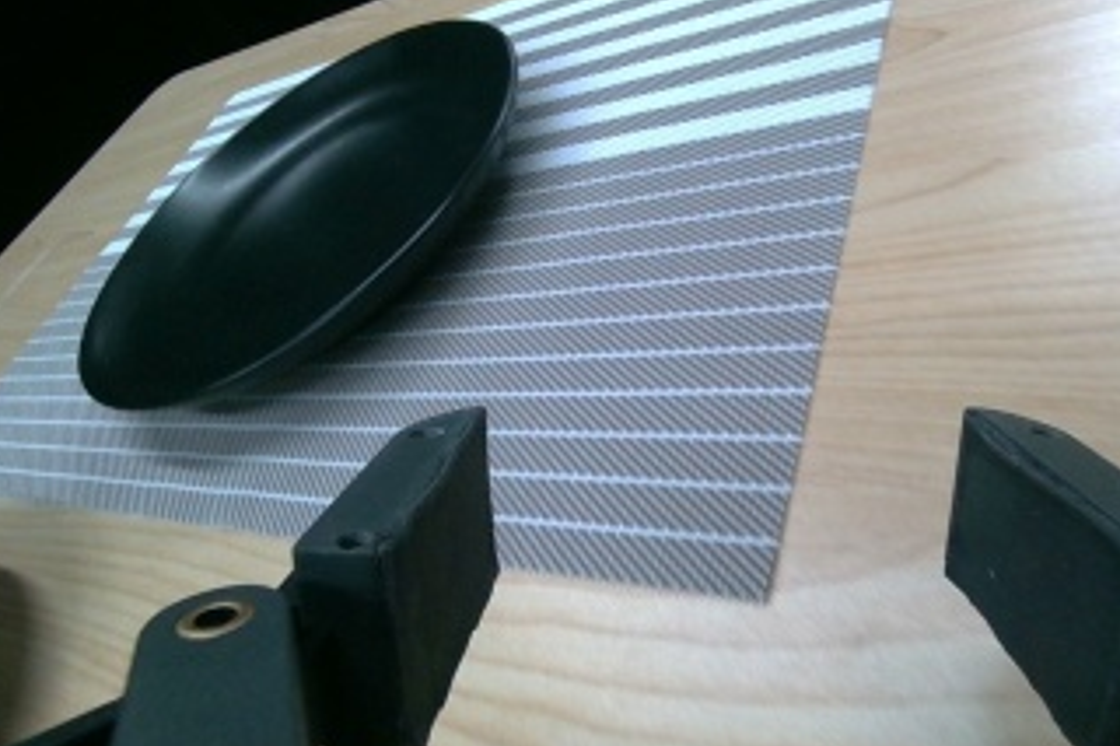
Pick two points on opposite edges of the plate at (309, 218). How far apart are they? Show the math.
Actual size: about 20.3 cm
Edges: (95, 393), (513, 52)
Size in pixels = sqrt((513 - 95)^2 + (393 - 52)^2) = 539 px
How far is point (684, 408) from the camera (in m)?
0.190
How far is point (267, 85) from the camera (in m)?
0.496
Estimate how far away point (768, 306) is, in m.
0.197
